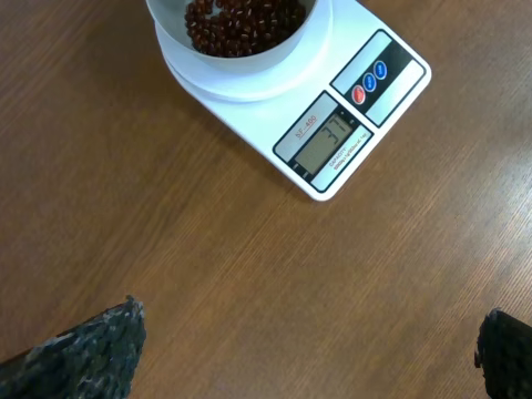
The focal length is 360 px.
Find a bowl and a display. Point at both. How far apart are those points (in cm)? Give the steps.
Bowl: at (244, 62), depth ~ 24.4 cm
Display: at (335, 131), depth ~ 29.8 cm
Difference in the image plane ~ 7.4 cm
Depth difference = 29.8 - 24.4 = 5.4 cm
Distance = sqrt(difference in the image plane**2 + depth difference**2) = sqrt(7.4**2 + 5.4**2) = 9.2 cm
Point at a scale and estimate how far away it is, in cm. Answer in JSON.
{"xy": [313, 110], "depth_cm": 29.6}
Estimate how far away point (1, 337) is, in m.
0.29
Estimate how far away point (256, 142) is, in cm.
29.1
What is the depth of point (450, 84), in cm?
32.4
